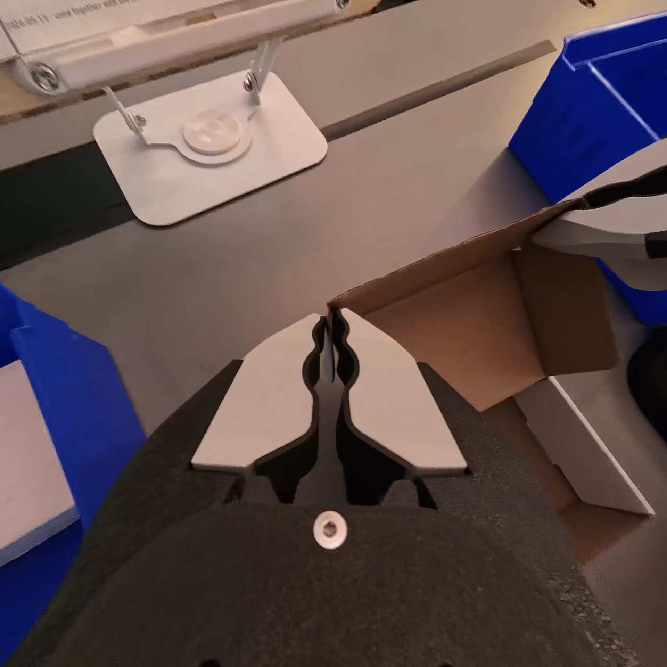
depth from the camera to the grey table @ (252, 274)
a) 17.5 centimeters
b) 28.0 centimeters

b)

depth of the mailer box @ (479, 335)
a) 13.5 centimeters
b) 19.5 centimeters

b)

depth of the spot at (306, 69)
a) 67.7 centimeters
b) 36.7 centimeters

b)

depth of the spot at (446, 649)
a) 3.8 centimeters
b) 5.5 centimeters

a)

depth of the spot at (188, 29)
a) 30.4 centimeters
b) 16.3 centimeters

b)

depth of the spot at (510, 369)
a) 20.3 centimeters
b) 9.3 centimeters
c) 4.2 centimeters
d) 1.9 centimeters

a)

